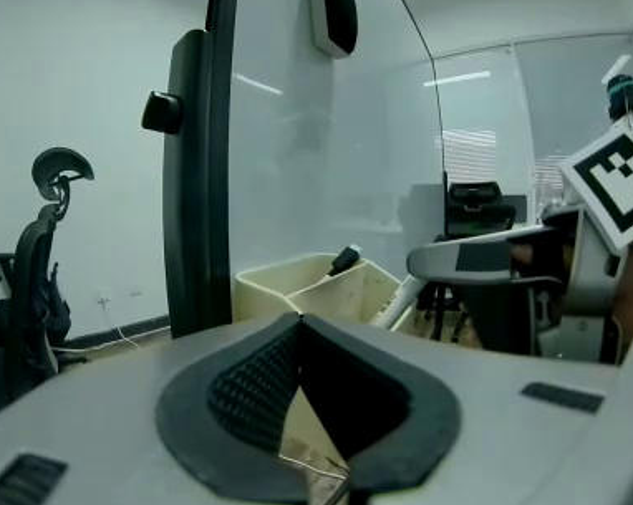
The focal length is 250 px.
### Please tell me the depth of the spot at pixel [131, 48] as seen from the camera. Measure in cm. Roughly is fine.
116

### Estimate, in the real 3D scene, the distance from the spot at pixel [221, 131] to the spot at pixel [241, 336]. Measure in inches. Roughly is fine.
5

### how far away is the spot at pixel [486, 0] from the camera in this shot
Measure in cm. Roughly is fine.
140

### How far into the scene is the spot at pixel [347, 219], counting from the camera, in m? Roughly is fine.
0.31

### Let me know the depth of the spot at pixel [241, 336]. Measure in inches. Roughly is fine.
3

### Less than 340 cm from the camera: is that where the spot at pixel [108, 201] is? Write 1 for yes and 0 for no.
1

